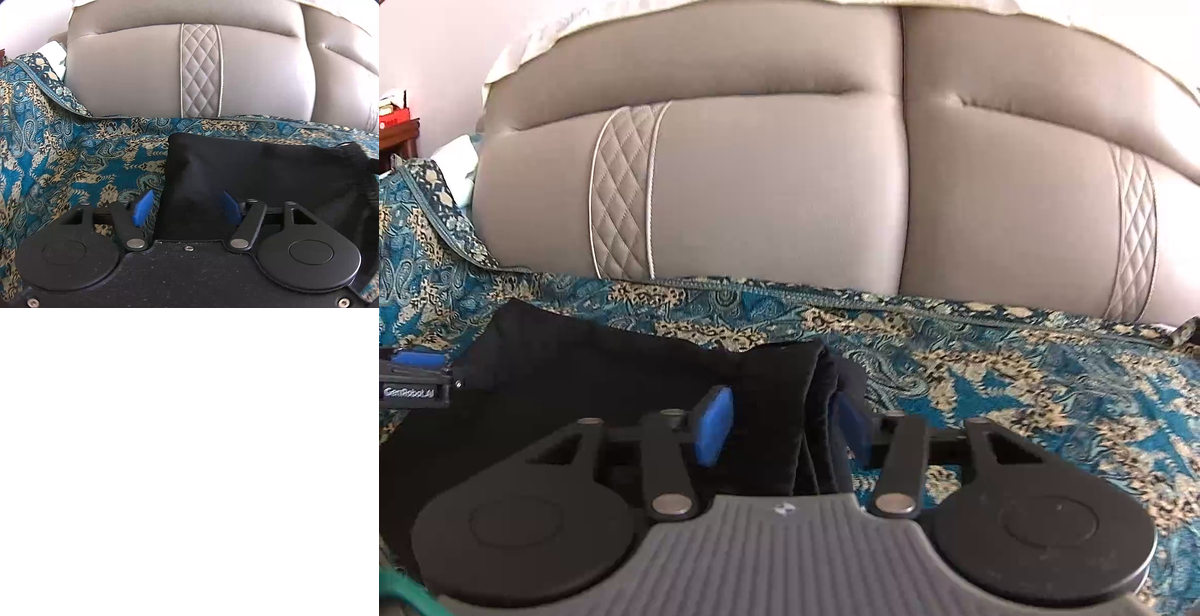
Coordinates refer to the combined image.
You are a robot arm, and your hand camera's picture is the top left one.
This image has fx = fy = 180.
Which has the larger depth value, pixel [322, 125] or pixel [171, 29]?
Answer: That's pixel [322, 125].
depth from camera for pixel [255, 80]
Answer: Depth: 35.8 cm.
What distance separates the folded black pants seen at [260, 171] from pixel [322, 125]?
Answer: approx 36.4 cm
